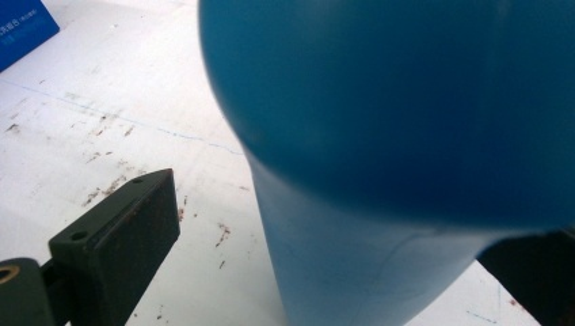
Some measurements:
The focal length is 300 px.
[request] How far is it from pixel (243, 160) over to pixel (106, 30)?
a. 2.7 inches
b. 6.4 inches
c. 4.2 inches
d. 9.9 inches
[reply] d
[request] What's the camera depth reading for pixel (73, 121)?
a. 9.8 inches
b. 21.0 inches
[reply] a
[request] Is the camera more than 4 inches away from pixel (107, 285)?
a. No
b. Yes
[reply] a
